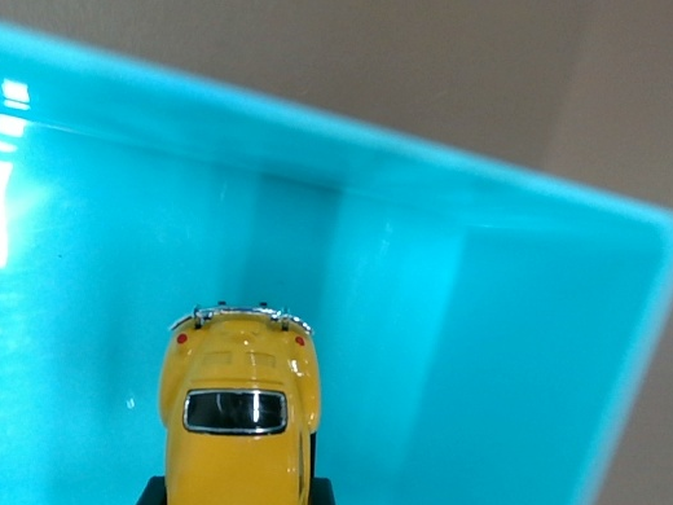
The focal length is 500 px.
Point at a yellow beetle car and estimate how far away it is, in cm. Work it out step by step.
Position in the image: (238, 382)
Edges: (166, 462), (311, 462)
Apparent size = 311 - 166 = 145 px
Real size ≈ 3.9 cm
Depth = focal length × real size / apparent size = 500 × 3.9 / 145 = 13.4 cm
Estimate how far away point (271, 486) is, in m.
0.130
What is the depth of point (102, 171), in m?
0.194
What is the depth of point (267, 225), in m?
0.218
